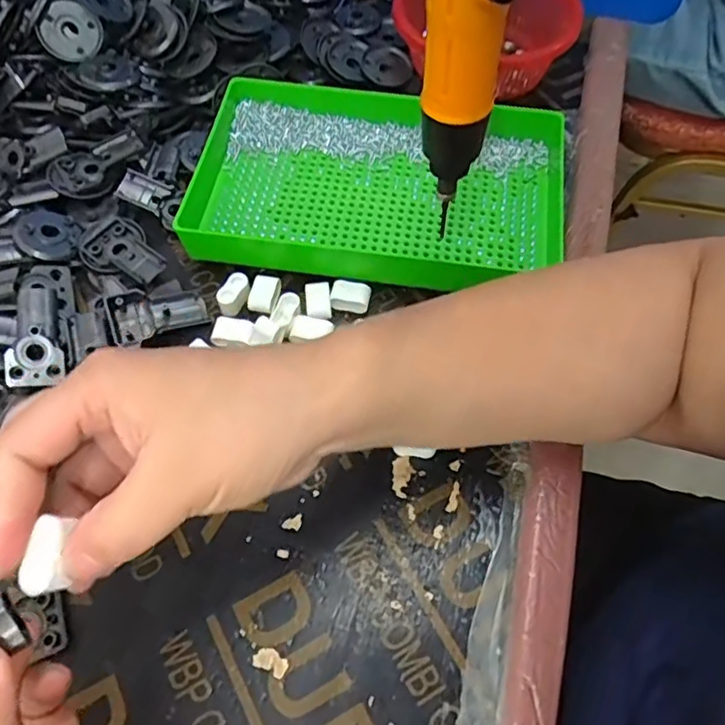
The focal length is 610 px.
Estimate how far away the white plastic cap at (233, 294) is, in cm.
40.6
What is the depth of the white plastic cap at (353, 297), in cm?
40.4
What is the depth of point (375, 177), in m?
0.413
